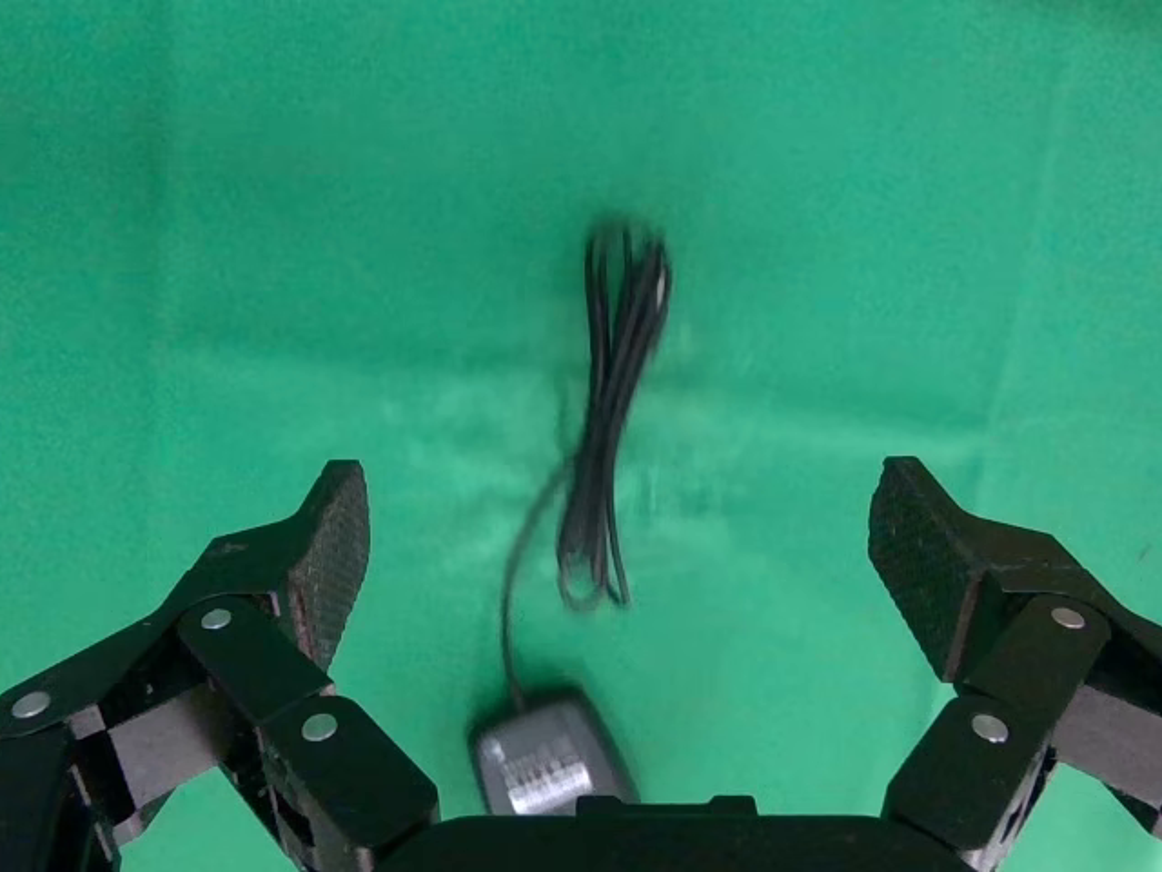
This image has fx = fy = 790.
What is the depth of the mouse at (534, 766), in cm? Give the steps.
Physical size ≈ 5.0 cm
Opposite edges: (479, 783), (610, 745)
Apparent size = √((610 − 479)² + (783 − 745)²) = 136 px
Depth = focal length × physical size ÷ apparent size = 790 × 5.0 ÷ 136 = 29.0 cm
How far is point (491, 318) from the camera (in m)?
0.282
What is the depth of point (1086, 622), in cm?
9.8
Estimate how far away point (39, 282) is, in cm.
25.6
